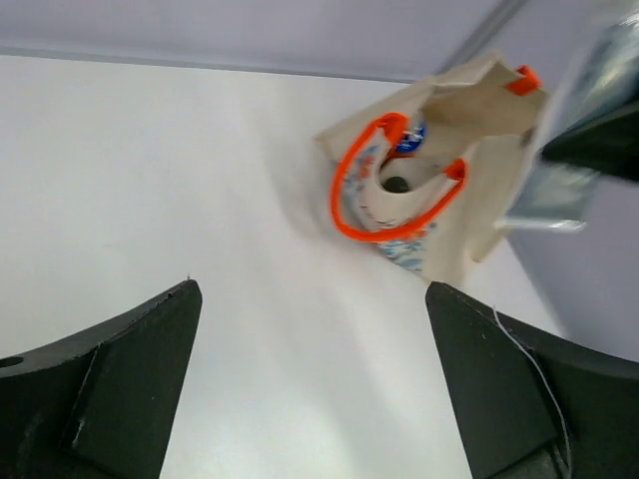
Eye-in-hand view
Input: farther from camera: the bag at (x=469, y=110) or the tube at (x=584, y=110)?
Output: The bag.
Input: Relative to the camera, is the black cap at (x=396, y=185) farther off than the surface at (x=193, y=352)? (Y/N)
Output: Y.
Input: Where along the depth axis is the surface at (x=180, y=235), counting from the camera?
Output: 0.474 m.
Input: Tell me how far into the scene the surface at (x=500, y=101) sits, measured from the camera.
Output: 0.585 m.
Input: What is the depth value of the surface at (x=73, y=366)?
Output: 0.073 m.
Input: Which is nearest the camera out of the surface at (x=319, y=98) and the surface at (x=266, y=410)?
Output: The surface at (x=266, y=410).
